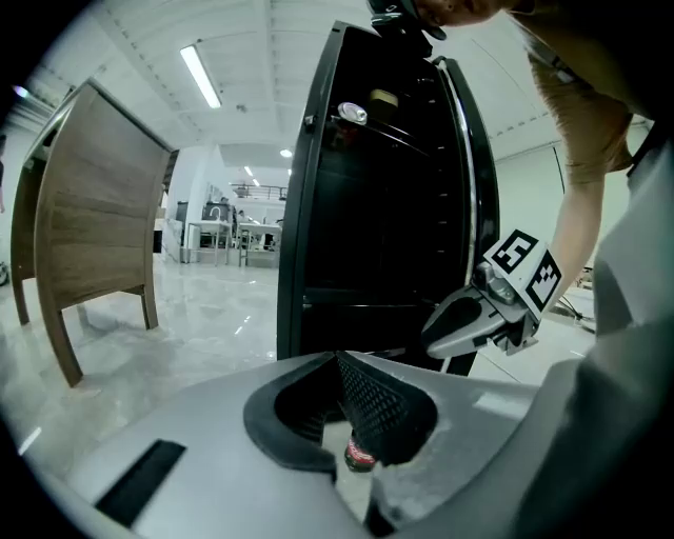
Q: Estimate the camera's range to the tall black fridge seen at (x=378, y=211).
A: 543 millimeters or so.
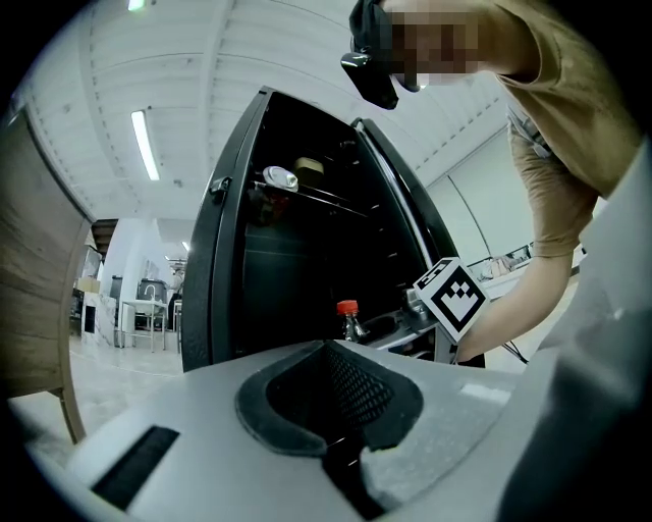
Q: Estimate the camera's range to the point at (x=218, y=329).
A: 90 millimeters or so.
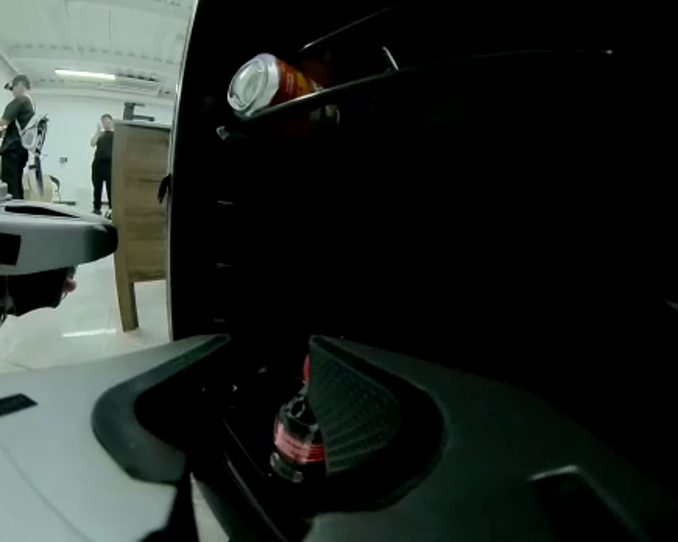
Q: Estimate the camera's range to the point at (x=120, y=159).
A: 487 millimeters or so.
